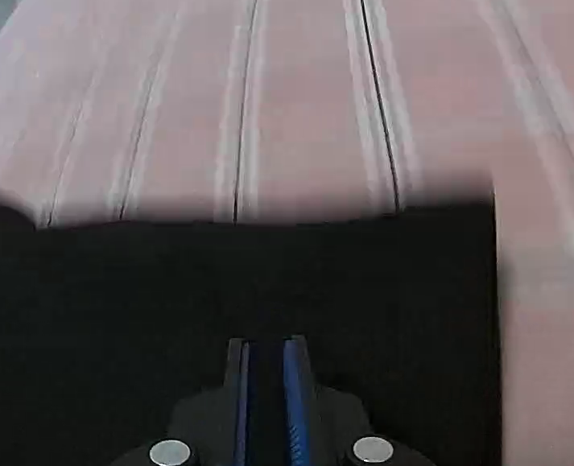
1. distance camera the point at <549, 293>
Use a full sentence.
From the viewpoint of this photo, the point at <549, 293> is 14.5 cm away.
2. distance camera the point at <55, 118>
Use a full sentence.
From the viewpoint of this photo, the point at <55, 118> is 33.2 cm away.
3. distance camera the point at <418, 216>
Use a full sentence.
From the viewpoint of this photo, the point at <418, 216> is 16.1 cm away.
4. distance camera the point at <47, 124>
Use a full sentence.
From the viewpoint of this photo, the point at <47, 124> is 33.1 cm away.
